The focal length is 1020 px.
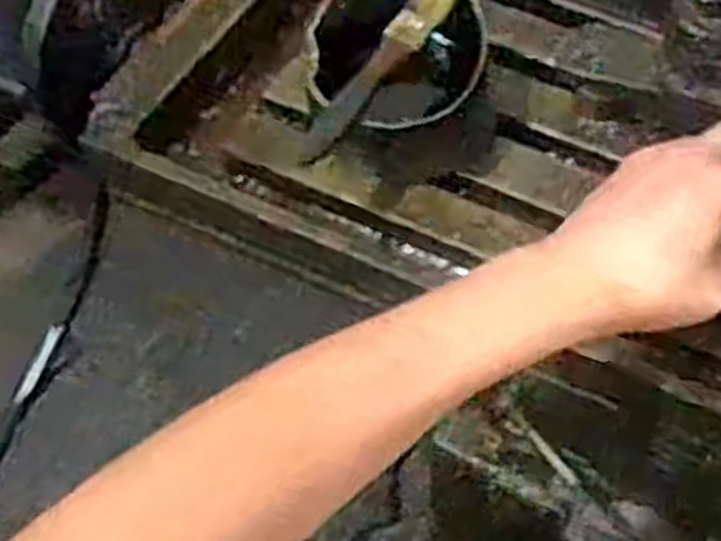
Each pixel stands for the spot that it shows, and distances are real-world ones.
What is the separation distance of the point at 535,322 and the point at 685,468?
29.9 cm

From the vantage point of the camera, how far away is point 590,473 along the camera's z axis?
646 mm

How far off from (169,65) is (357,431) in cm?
38.1

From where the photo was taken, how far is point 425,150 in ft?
1.95

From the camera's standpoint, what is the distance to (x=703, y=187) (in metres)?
0.41

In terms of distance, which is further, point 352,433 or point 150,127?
point 150,127

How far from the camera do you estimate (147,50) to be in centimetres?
70.4

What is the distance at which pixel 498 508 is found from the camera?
0.69m

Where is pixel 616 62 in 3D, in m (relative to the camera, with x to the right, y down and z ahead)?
(0.154, -0.126, 0.609)

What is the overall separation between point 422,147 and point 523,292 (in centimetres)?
22.1

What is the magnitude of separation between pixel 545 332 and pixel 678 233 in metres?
0.07

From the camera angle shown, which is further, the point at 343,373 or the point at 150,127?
the point at 150,127

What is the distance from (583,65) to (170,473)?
1.228ft

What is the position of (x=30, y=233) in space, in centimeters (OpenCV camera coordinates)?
(-21.5, -2.2, 76.0)

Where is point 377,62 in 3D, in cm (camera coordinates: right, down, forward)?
(1.2, -11.4, 58.3)

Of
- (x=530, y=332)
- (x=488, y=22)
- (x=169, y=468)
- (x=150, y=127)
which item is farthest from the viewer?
(x=150, y=127)

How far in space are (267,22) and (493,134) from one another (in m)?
0.20

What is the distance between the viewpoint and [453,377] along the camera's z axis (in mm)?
378

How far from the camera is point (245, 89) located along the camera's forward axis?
27.66 inches

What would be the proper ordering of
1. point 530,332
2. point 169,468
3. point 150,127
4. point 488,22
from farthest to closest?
point 150,127 > point 488,22 > point 530,332 > point 169,468

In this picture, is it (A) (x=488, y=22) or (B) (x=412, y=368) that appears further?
(A) (x=488, y=22)

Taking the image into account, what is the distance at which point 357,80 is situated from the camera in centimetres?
58.1

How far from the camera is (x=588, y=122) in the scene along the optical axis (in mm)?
610
